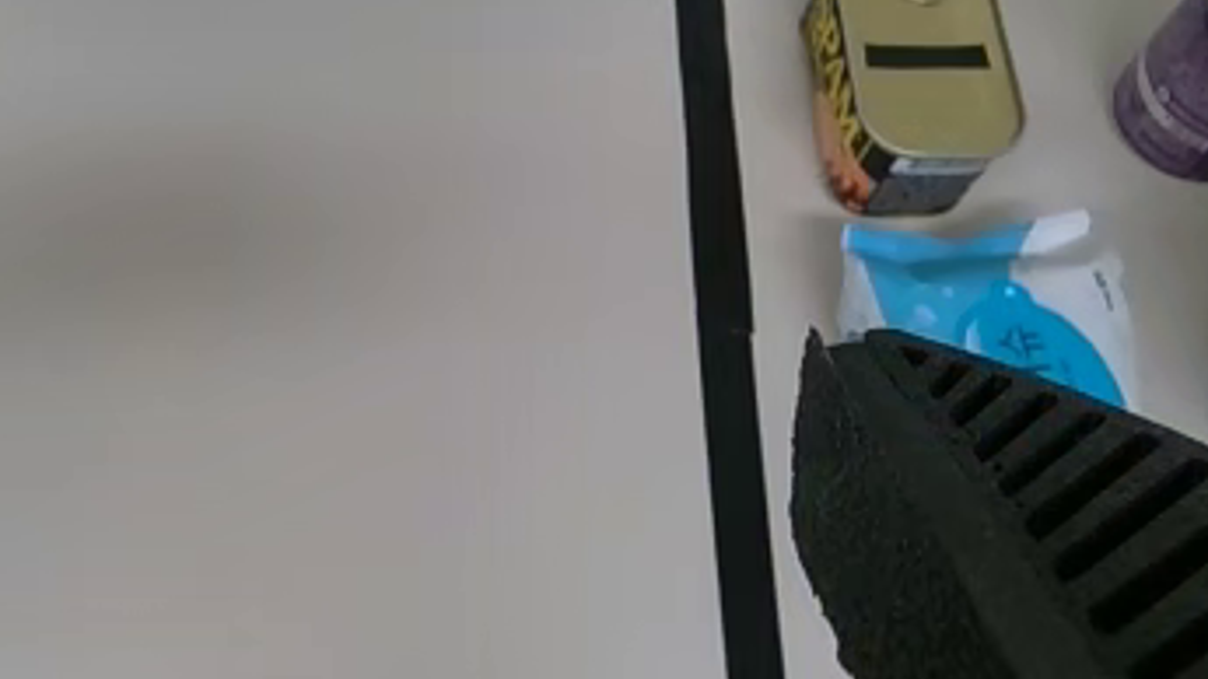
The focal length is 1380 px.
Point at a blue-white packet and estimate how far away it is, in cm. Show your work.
Pixel: (1031, 295)
Endpoints: (842, 309), (1125, 309)
Span in pixels = 1125 - 842 = 283 px
Real span ~ 8.4 cm
Depth = focal length * real span / span in pixels = 1380 * 8.4 / 283 = 41.0 cm
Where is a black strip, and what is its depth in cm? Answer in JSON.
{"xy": [712, 138], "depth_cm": 50.6}
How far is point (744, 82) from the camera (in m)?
0.52
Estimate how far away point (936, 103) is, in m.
0.46
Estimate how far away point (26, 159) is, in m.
0.50
